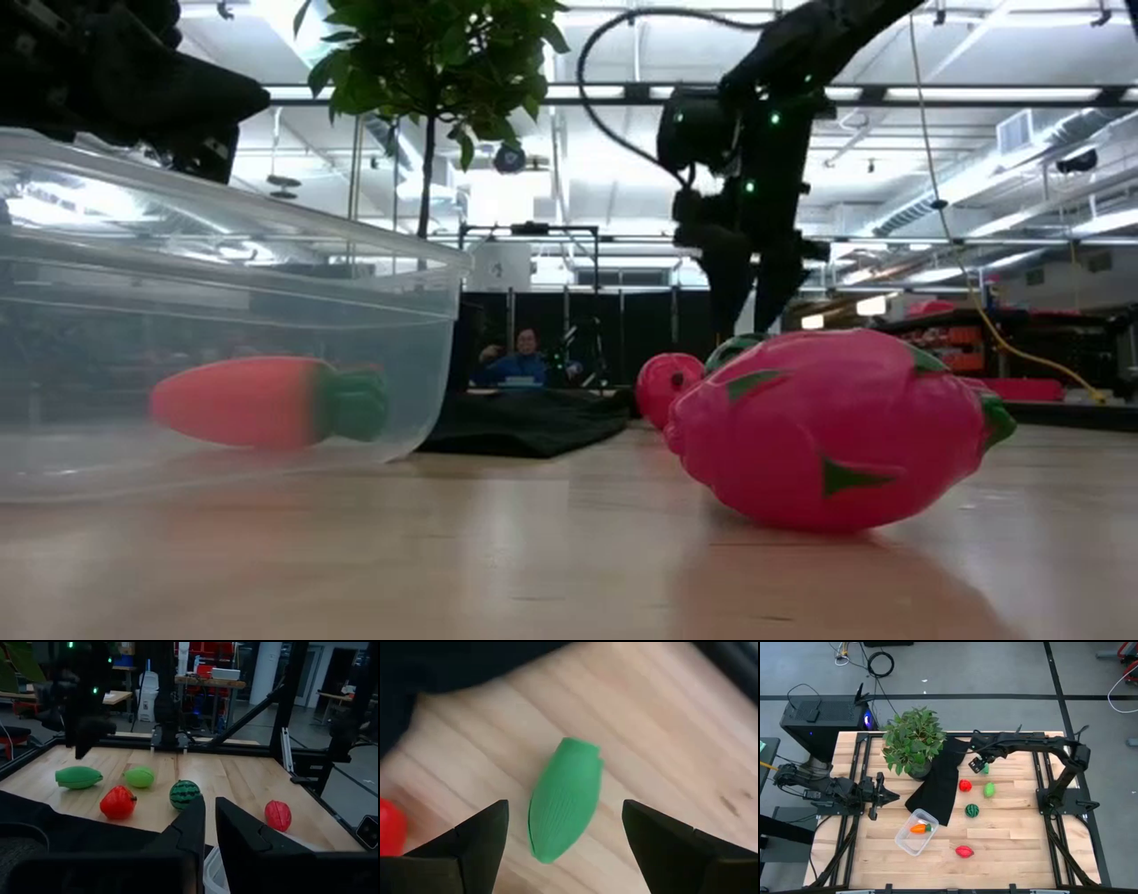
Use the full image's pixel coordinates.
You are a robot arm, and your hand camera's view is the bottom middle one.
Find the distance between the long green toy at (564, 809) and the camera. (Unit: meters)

0.143 meters

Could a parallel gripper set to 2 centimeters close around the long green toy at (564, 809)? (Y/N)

N

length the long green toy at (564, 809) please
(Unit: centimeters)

8.4 centimeters

